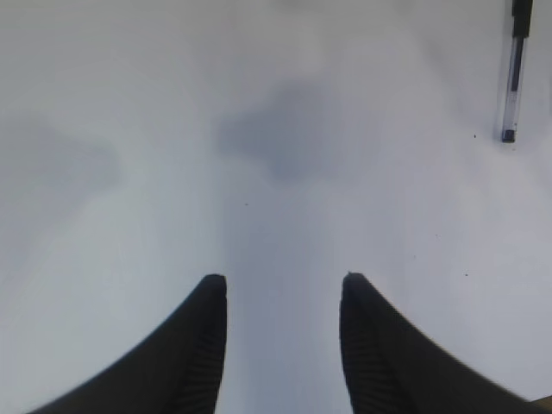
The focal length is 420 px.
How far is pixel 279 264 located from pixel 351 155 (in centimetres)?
9.1

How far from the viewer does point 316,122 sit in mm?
291

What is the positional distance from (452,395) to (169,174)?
227mm

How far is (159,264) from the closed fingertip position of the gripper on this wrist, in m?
0.163

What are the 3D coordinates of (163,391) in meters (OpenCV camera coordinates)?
(-0.018, 0.031, 0.067)

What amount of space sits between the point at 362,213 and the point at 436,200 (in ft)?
0.194

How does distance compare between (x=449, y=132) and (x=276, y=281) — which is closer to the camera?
(x=276, y=281)

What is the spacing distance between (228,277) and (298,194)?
0.072 m

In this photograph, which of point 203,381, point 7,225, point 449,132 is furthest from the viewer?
point 449,132

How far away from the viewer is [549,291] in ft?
1.096

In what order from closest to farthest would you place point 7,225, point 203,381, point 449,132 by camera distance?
1. point 203,381
2. point 7,225
3. point 449,132

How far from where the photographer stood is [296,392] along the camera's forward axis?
28.3 centimetres

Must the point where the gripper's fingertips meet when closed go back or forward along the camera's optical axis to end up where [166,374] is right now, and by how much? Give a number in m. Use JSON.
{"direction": "back", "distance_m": 0.049}

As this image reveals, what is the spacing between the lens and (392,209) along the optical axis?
11.93 inches

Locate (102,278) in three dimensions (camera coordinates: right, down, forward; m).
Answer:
(-0.105, 0.051, 0.257)

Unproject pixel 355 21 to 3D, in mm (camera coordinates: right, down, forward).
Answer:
(56, -120, 299)

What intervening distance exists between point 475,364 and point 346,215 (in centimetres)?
15.0

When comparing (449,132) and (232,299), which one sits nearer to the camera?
(232,299)

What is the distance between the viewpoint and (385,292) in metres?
0.300

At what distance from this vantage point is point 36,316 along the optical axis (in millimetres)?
249

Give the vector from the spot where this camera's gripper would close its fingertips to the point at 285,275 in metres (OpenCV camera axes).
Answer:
(0.004, 0.024, 0.163)

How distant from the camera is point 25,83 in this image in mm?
250

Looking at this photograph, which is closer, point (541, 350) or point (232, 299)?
point (232, 299)

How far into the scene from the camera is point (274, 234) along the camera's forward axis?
0.282m

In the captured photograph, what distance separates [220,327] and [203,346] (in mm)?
16

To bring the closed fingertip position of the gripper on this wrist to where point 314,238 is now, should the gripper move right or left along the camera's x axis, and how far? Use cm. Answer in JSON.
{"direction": "right", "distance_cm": 2.4}

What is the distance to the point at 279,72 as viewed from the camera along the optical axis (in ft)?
0.935
